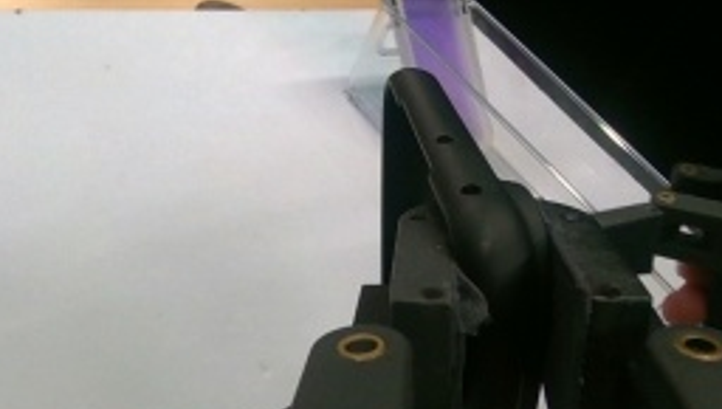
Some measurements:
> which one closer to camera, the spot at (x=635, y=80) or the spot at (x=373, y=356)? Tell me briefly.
Going with the spot at (x=373, y=356).
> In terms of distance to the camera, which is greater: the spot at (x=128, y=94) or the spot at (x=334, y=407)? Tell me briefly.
The spot at (x=128, y=94) is farther.
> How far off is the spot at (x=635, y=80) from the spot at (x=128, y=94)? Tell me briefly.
~0.953 metres
